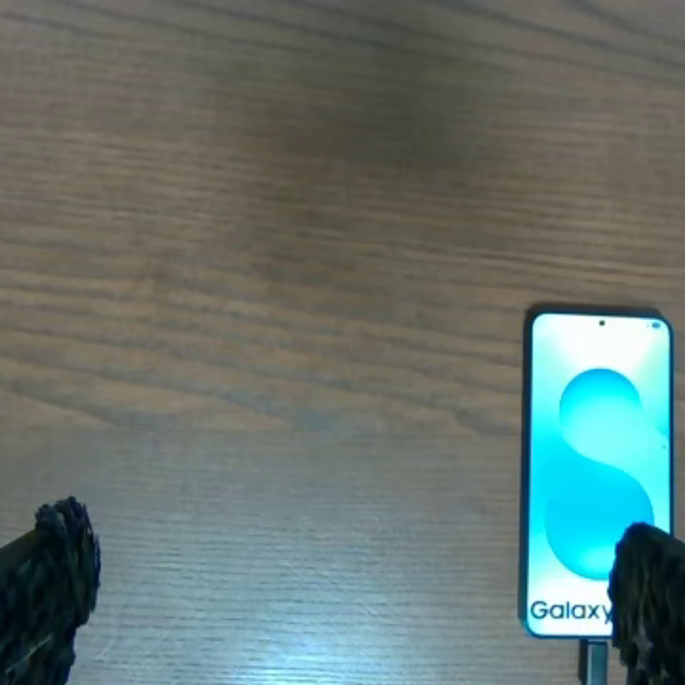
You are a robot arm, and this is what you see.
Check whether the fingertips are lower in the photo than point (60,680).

No.

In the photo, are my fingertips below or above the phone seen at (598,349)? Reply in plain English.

The fingertips appear below the phone seen at (598,349) in the photo.

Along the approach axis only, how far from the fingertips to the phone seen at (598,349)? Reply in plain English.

It's 20.3 cm.

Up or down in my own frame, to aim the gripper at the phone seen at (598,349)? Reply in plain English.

The gripper should go down.

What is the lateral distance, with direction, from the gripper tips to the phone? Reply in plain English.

Roughly 12.1 cm to the right.

